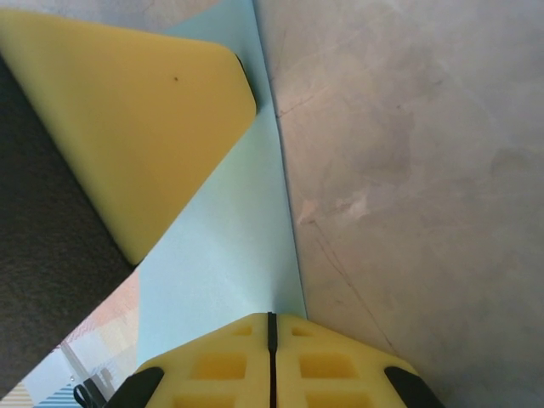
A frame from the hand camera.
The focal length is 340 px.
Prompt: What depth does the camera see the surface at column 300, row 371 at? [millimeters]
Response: 63

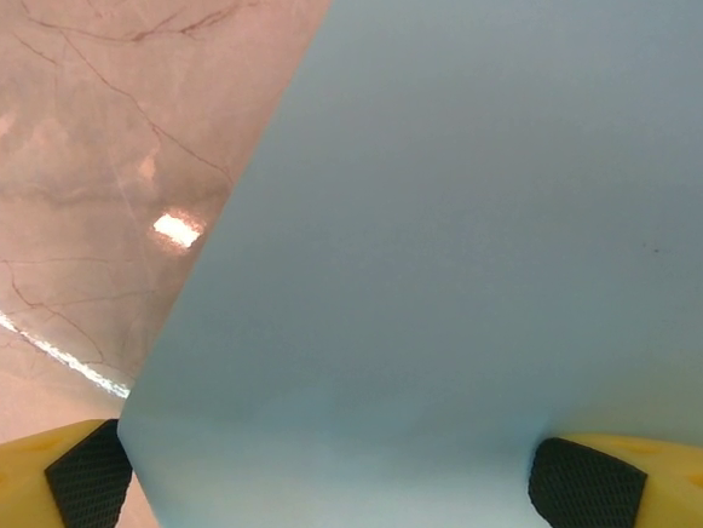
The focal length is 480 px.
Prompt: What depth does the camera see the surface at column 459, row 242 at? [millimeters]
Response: 70

